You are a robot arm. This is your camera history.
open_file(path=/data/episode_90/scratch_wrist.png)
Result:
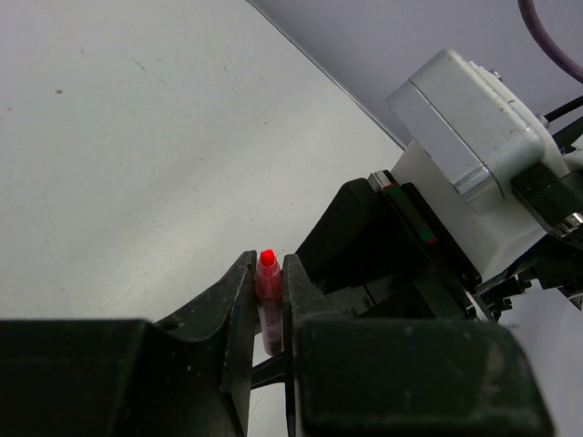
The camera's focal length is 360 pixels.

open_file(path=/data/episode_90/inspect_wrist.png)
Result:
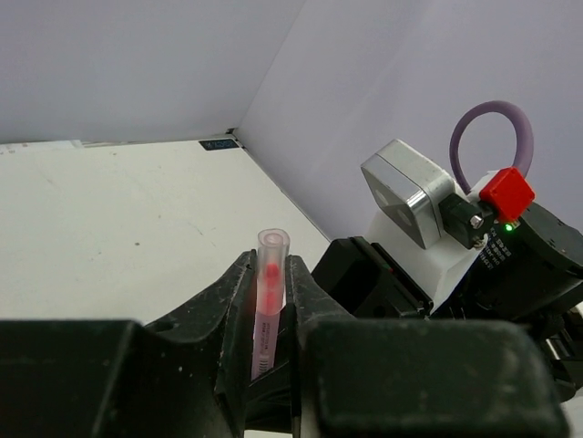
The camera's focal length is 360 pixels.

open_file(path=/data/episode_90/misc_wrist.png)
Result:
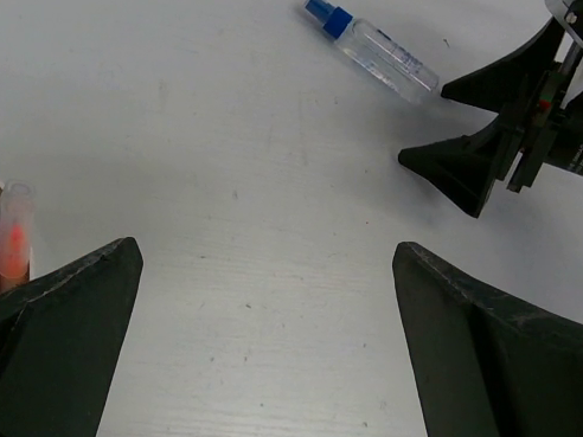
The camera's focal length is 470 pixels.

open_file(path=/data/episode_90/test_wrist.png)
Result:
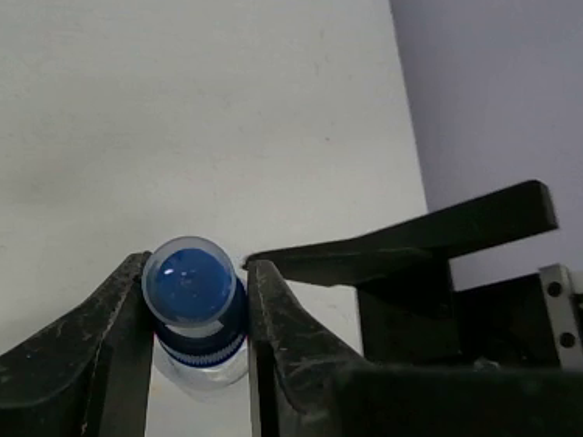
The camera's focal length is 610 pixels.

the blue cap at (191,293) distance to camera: 4.9 in
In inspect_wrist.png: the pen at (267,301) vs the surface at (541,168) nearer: the pen at (267,301)
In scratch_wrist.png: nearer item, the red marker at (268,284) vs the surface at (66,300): the red marker at (268,284)
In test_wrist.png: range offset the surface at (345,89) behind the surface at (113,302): 21.1 in
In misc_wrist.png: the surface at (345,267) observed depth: 14.3 in
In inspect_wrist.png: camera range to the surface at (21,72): 19.4 in
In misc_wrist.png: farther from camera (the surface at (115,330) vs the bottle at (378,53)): the bottle at (378,53)
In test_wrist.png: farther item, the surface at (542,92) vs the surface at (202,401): the surface at (542,92)
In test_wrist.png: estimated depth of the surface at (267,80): 21.2 in
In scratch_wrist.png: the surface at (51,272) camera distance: 13.5 in
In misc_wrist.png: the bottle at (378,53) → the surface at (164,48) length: 6.9 in
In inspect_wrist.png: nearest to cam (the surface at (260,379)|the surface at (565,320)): the surface at (260,379)
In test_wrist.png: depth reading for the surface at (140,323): 4.6 in
